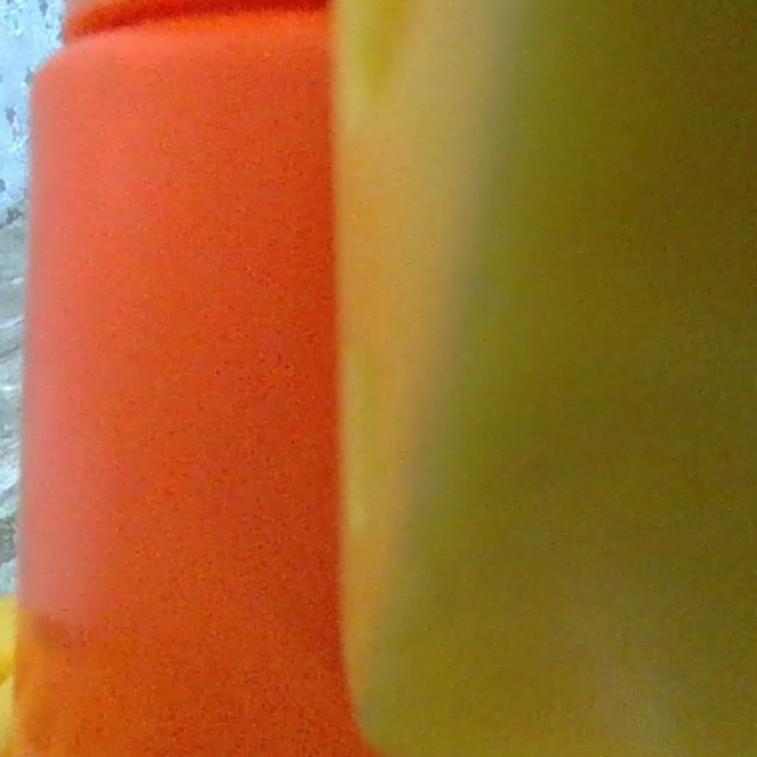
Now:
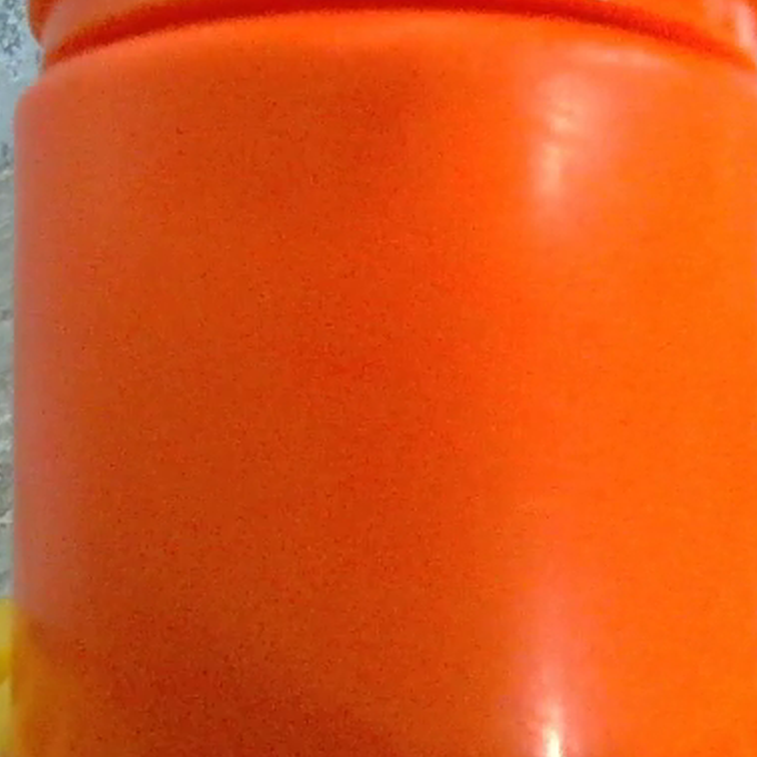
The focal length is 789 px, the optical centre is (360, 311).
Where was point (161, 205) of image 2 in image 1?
moved
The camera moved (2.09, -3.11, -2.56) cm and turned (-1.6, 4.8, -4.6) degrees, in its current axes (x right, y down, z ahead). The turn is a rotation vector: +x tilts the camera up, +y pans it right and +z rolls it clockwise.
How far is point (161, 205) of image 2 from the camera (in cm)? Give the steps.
Match in image 1: it moved, so can't triangulate
Depth by eye ≈ 4.6 cm
